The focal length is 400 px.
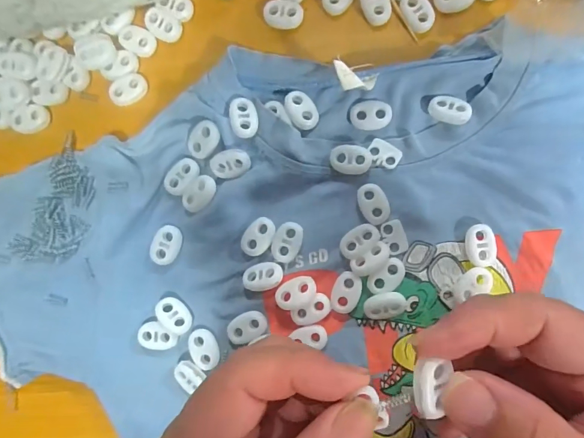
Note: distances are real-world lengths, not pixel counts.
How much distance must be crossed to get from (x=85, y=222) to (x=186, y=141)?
0.076m

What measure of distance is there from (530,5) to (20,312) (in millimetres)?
326

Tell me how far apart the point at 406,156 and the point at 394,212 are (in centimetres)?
3.0

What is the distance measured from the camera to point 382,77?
21.0 cm

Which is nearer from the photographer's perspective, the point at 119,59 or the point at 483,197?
the point at 483,197

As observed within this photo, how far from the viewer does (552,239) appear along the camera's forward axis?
19.9cm

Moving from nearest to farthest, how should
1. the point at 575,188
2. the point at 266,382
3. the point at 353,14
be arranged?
1. the point at 266,382
2. the point at 575,188
3. the point at 353,14

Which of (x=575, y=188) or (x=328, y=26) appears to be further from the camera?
(x=328, y=26)

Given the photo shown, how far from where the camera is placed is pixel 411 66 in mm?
206

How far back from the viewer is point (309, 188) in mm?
222

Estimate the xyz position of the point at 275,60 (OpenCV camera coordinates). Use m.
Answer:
(-0.009, -0.089, 0.234)

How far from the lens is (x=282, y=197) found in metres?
0.222

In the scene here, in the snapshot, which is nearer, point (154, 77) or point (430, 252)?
point (430, 252)

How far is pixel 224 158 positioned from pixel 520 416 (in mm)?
179

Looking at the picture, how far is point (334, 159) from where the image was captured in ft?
0.710

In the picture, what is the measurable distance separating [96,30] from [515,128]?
24.1 cm

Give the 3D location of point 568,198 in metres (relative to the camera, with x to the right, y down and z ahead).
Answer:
(0.144, -0.011, 0.199)

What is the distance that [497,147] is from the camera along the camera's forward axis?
207 mm

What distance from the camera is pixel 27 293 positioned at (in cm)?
24.8

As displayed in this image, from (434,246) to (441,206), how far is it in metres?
0.022

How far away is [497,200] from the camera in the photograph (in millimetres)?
205

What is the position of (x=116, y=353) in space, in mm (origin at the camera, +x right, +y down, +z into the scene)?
(-97, 76, 233)

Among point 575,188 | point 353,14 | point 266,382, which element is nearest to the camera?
point 266,382
